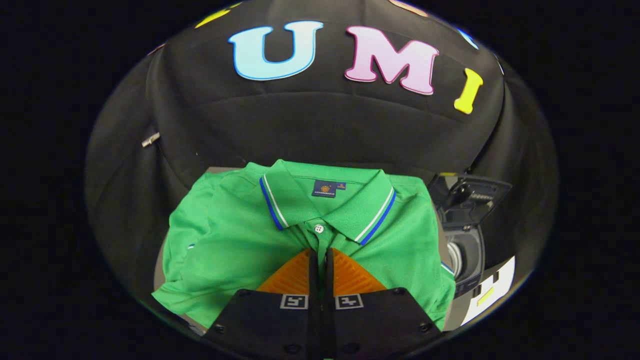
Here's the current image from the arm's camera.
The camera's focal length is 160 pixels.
Give me the range from the camera to the spot at 454,127. Round it. Answer in a sentence.
Along the camera's viewing axis, the spot at 454,127 is 56cm out.
Tell me how far it is between the spot at 393,273 and the spot at 454,127. Round it. Answer in a sentence.
Between the spot at 393,273 and the spot at 454,127, the distance is 85cm.
Does the spot at 386,77 fall at a range of less than 18cm from the camera? Return a boolean.
False
